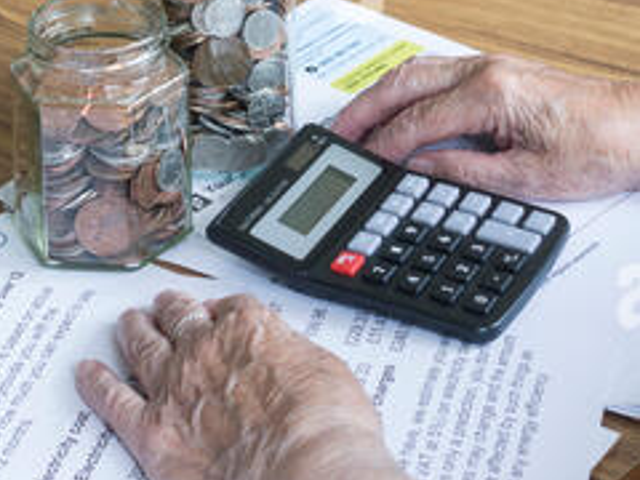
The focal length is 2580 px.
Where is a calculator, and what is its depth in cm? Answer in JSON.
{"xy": [390, 238], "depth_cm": 115.5}
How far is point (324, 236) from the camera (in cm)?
116.3
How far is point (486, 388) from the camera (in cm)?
110.2
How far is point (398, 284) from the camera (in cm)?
113.6
